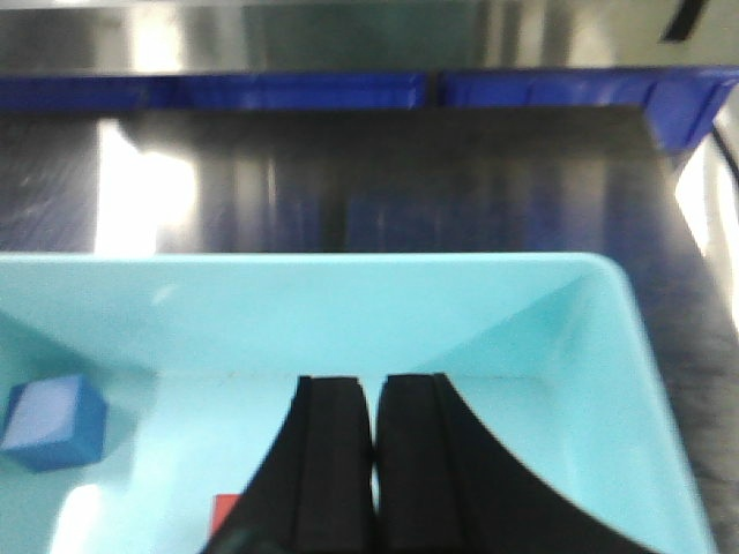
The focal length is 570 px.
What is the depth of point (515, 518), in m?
0.07
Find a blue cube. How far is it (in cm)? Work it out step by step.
Position in the image: (54, 420)
Opposite edges: (53, 379), (53, 469)
Size in pixels = 469 - 379 = 90 px
Actual size: about 4.5 cm
Depth = focal length * actual size / size in pixels = 570 * 4.5 / 90 = 28.5 cm
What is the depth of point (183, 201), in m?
0.42
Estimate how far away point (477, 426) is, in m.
0.09
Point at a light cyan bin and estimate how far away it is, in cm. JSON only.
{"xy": [196, 345], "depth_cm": 30.3}
